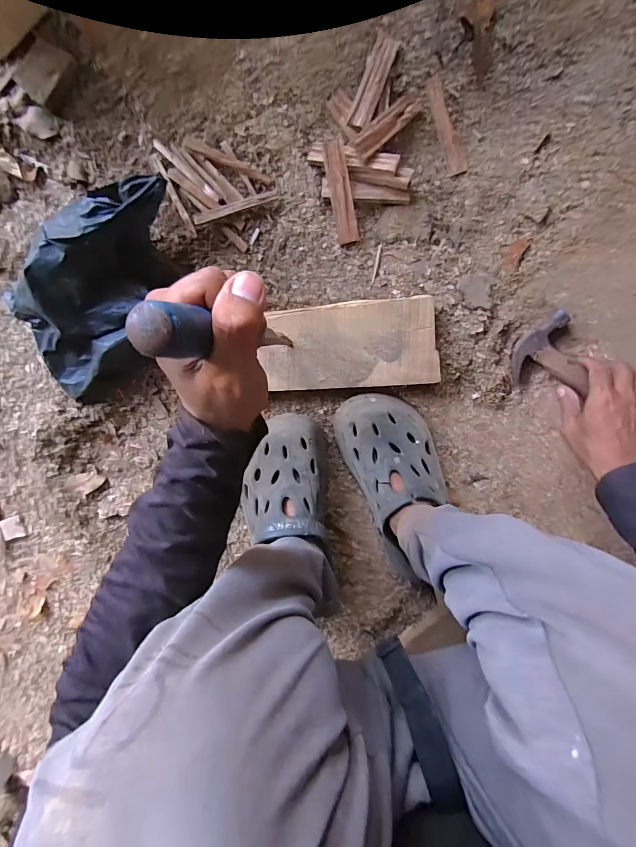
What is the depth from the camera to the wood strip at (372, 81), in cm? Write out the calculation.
Opposite edges: (389, 36), (354, 130)
Actual span across the line of sight ~ 12.1 cm
Span in pixels = sqrt((389 - 354)**2 + (130 - 36)**2) = 100 px
Focal length ~ 390 px
Depth = focal length * actual span / span in pixels = 390 * 12.1 / 100 = 47.2 cm
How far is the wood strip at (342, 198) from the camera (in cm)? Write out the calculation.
Opposite edges: (331, 139), (350, 244)
Actual span across the line of sight ~ 13.5 cm
Span in pixels = sqrt((350 - 331)**2 + (244 - 139)**2) = 107 px
Depth = focal length * actual span / span in pixels = 390 * 13.5 / 107 = 49.2 cm
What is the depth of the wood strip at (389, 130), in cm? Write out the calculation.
Opposite edges: (356, 154), (420, 97)
Actual span across the line of sight ~ 10.5 cm
Span in pixels = sqrt((420 - 356)**2 + (154 - 97)**2) = 86 px
Depth = focal length * actual span / span in pixels = 390 * 10.5 / 86 = 47.6 cm
